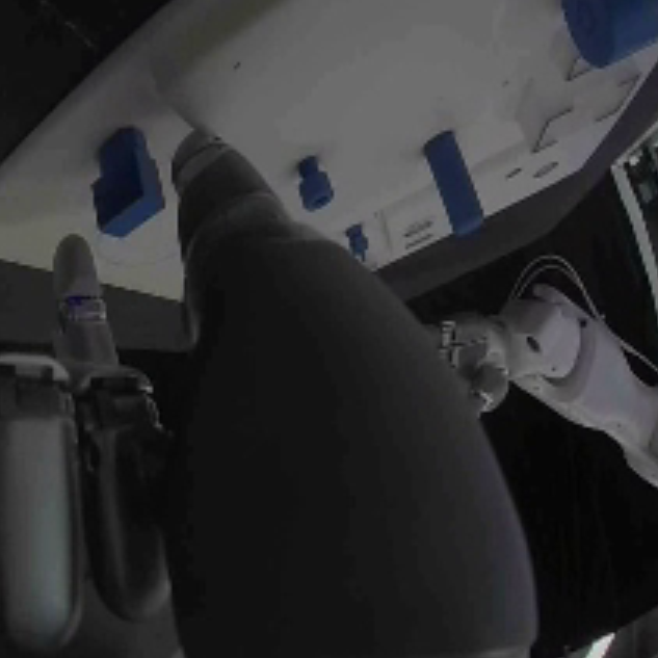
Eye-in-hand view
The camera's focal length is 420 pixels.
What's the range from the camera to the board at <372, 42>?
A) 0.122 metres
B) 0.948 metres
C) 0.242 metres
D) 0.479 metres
A

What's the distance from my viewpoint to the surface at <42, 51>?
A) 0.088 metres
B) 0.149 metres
A

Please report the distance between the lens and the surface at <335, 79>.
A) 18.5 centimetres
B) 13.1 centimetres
B

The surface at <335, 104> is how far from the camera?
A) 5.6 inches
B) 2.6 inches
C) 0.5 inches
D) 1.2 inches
A

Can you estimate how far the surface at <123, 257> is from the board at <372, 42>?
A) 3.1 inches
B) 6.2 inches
B

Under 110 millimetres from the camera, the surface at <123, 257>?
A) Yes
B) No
B

